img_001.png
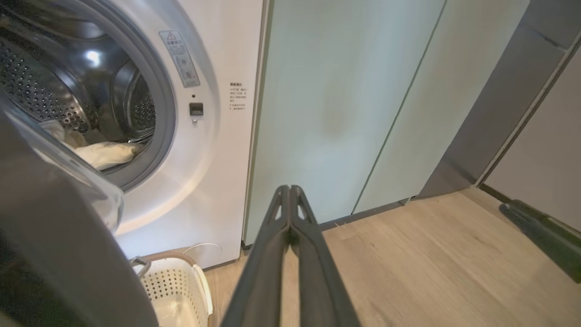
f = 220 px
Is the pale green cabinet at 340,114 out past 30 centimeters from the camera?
yes
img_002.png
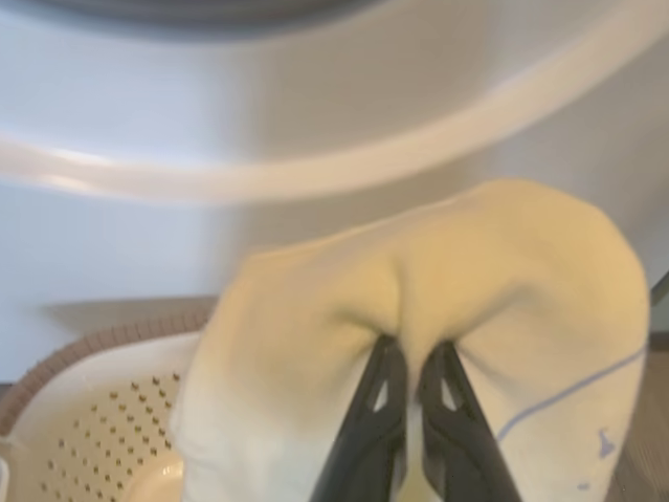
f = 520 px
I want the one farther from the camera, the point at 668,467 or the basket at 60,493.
the point at 668,467
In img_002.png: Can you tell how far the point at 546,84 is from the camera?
~21.5 centimeters
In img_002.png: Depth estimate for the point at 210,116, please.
~24.6 centimeters
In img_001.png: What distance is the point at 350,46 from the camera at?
~41.3 centimeters
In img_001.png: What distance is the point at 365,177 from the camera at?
~72.1 centimeters
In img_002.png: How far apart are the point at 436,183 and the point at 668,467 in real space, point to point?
~35.5 centimeters
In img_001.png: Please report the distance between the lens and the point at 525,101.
~103.4 centimeters
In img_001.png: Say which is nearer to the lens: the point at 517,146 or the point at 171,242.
the point at 171,242
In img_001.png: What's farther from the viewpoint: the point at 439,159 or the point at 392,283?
the point at 439,159
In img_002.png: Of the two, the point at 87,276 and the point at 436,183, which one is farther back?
the point at 87,276
